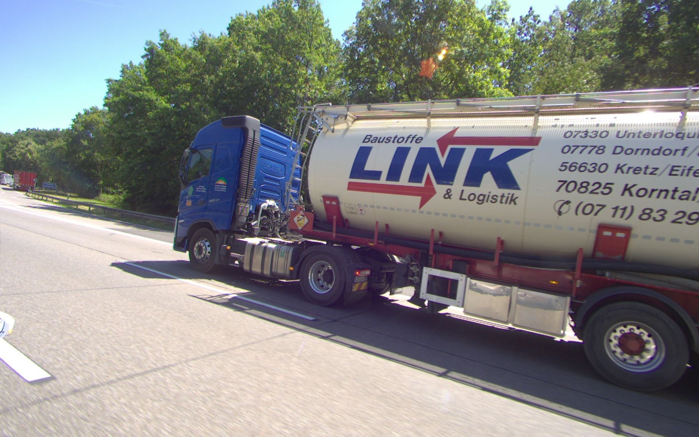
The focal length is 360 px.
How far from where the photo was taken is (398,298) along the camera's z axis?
7907 millimetres

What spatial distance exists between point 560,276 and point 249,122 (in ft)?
22.5

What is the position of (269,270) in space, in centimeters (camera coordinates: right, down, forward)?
(-171, 85, 752)

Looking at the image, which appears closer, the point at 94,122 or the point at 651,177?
the point at 651,177

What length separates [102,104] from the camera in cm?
3026

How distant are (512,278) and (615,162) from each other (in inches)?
79.7

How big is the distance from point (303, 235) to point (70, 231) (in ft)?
37.1

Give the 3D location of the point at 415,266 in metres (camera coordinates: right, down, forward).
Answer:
(1.37, 0.77, 7.61)

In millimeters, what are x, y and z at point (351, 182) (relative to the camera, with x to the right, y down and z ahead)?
(-1, -822, 6644)

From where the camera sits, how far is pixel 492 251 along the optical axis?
577 cm

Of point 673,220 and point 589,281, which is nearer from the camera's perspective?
point 673,220

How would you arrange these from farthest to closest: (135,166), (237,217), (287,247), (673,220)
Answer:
1. (135,166)
2. (237,217)
3. (287,247)
4. (673,220)

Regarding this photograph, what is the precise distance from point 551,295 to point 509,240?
0.96 m

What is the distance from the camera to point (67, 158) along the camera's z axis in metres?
75.3

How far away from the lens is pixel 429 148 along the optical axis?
19.6 ft

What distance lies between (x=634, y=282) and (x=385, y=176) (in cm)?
379

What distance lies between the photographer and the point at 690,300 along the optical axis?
4226mm

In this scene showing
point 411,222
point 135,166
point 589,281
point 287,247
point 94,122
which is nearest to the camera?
point 589,281

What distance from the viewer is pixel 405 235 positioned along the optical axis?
6674mm

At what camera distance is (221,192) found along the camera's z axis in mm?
8317

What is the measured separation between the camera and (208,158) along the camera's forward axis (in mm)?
8348

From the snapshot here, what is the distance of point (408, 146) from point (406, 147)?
0.05 m

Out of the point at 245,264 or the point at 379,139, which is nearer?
the point at 379,139
